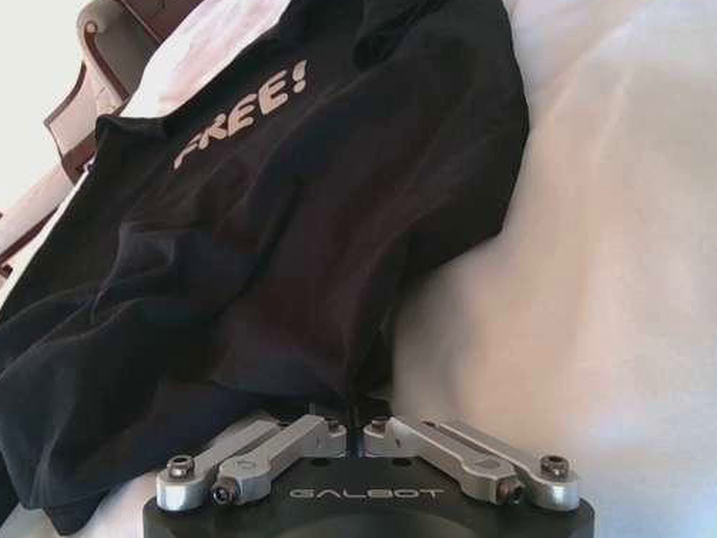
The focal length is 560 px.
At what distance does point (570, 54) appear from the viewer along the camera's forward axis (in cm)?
27.2

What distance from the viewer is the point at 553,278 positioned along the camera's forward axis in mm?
188

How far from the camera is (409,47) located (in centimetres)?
37.0

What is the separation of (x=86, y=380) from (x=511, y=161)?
0.718 ft

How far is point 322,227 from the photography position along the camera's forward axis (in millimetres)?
297

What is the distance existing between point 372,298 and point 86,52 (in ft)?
10.171

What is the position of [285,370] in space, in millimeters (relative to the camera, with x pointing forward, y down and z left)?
(222, 41, 29)

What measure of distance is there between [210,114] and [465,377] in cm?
51.7

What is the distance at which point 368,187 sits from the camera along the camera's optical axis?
0.294m

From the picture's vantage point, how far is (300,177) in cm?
34.4

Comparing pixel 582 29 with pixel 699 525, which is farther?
pixel 582 29

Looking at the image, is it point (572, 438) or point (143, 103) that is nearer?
point (572, 438)

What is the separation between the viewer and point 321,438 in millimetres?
155

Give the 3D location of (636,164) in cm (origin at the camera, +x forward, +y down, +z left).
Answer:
(19.9, -3.6, -9.5)

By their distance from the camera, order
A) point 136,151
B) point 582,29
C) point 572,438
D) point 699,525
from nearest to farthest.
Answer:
point 699,525
point 572,438
point 582,29
point 136,151

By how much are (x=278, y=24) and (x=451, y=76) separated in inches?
12.97

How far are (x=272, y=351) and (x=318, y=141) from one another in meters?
0.161

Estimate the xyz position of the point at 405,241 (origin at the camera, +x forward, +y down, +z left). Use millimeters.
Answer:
(220, -11, -18)

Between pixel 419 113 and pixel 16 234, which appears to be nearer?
pixel 419 113

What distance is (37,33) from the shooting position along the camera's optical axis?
3.378 meters

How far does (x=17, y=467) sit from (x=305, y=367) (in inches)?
6.52

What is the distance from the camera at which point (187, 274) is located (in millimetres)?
311

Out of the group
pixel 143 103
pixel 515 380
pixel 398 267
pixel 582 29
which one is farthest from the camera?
pixel 143 103
